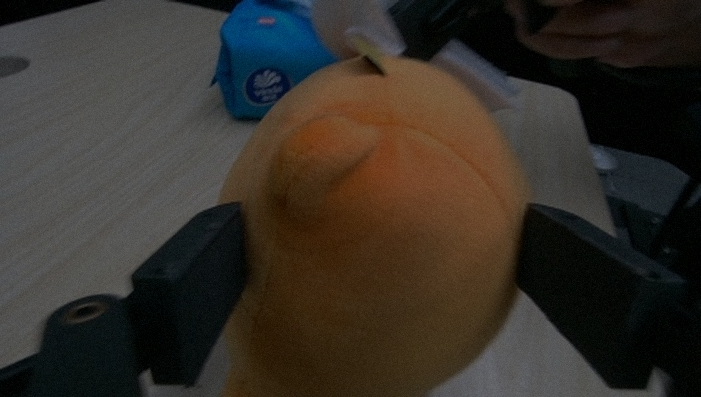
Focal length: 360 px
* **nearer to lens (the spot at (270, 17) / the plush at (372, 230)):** the plush at (372, 230)
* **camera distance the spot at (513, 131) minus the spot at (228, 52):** 6.6cm
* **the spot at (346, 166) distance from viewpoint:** 7.6cm
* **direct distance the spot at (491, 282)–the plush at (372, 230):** 3.4cm
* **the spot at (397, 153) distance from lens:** 7.9cm
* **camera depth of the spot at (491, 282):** 8.7cm
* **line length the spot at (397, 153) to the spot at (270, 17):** 22.9cm
